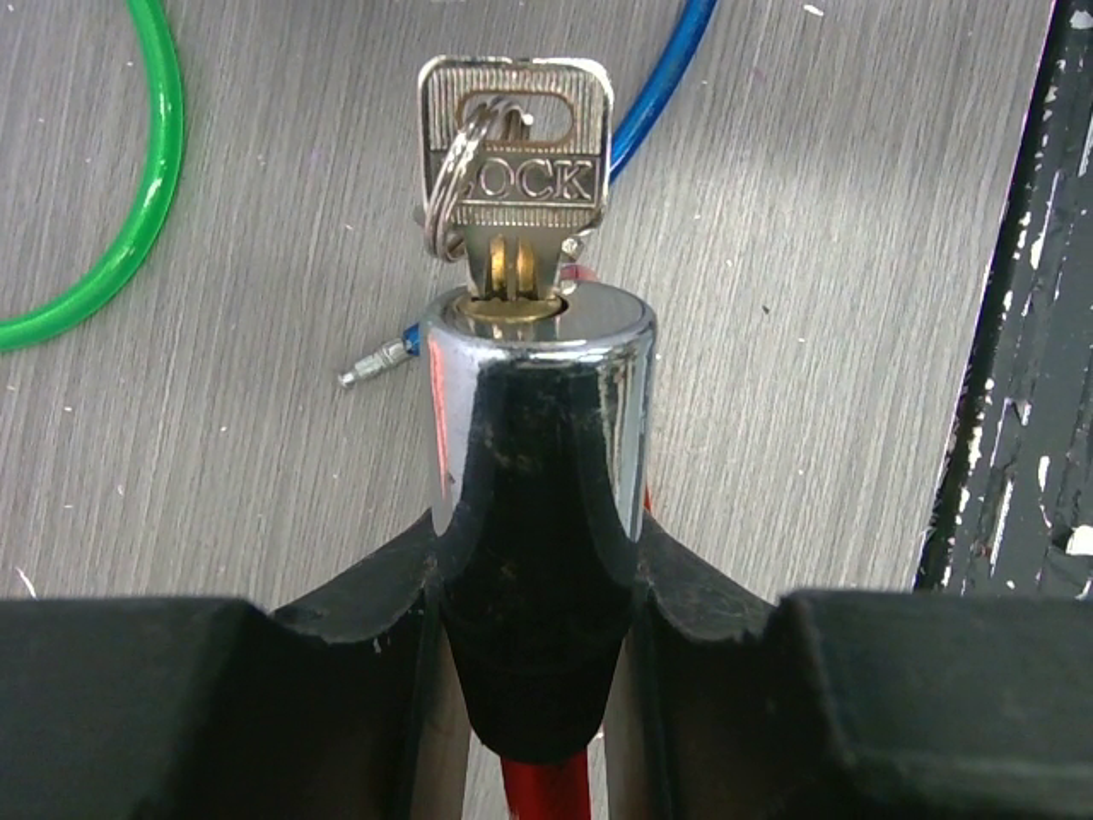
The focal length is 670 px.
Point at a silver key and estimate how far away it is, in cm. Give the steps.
Position in the image: (533, 183)
Edges: (512, 299), (516, 60)
Size in pixels = √((516 − 512)² + (299 − 60)²) = 239 px
Actual size ≈ 2.3 cm
Distance = focal length × actual size / size in pixels = 670 × 2.3 / 239 = 6.4 cm
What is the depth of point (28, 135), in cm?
29.0
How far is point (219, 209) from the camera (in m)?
0.288
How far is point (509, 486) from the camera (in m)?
0.070
